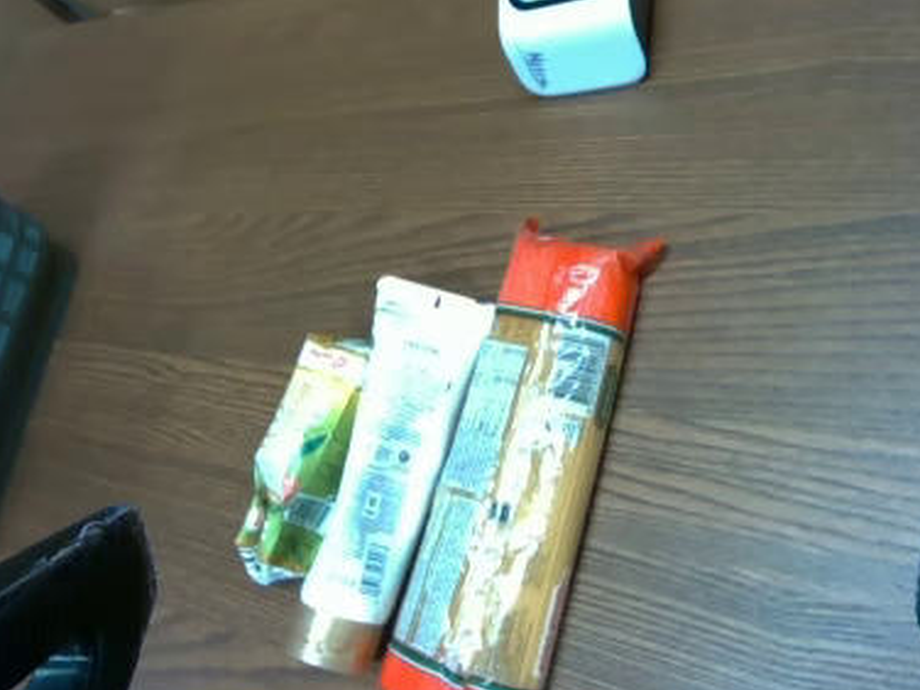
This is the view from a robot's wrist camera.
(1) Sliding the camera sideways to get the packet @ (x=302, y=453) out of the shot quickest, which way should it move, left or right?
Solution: right
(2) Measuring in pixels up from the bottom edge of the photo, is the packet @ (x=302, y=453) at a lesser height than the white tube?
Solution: yes
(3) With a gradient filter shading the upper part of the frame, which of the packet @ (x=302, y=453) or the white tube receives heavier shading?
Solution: the white tube
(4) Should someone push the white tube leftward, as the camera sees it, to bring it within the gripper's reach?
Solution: no
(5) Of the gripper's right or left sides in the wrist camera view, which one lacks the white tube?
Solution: right
